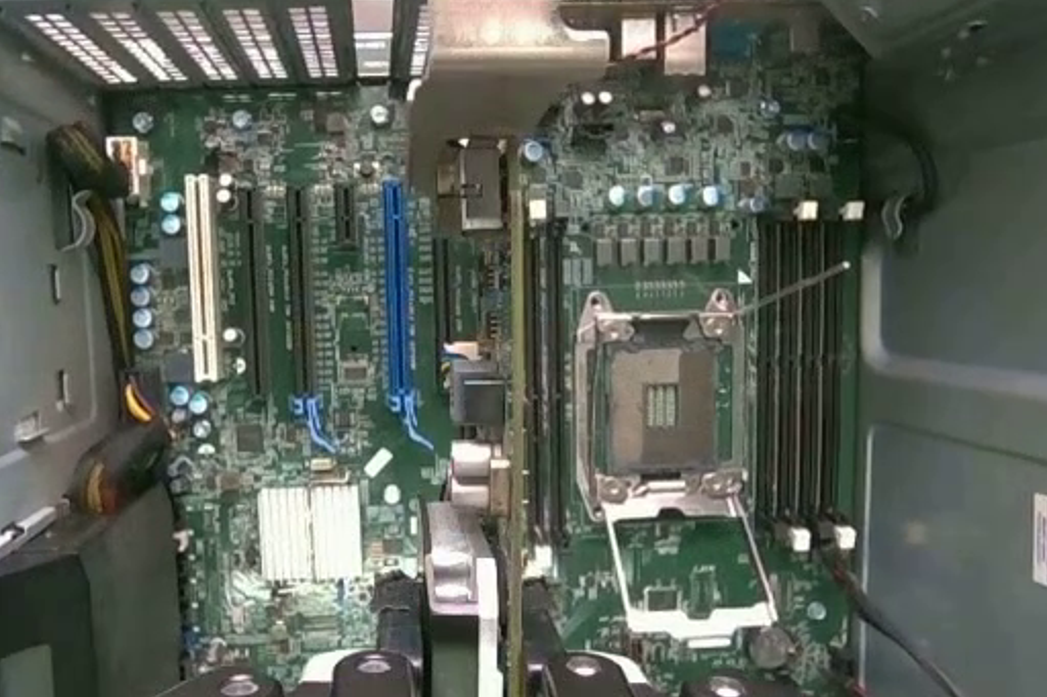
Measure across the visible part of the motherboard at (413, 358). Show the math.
True size ≈ 31.9 cm
Opposite edges: (135, 358), (855, 358)
Size in the image = 855 - 135 = 720 px
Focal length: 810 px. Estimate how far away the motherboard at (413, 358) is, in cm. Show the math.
Distance from the camera = focal length · true size / size in the image = 810 · 31.9 / 720 = 35.9 cm
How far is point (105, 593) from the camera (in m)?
0.259
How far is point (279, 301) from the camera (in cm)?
34.9
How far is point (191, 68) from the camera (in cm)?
31.0
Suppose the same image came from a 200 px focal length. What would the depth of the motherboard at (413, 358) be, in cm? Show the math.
Distance from the camera = focal length · true size / size in the image = 200 · 31.9 / 720 = 8.9 cm
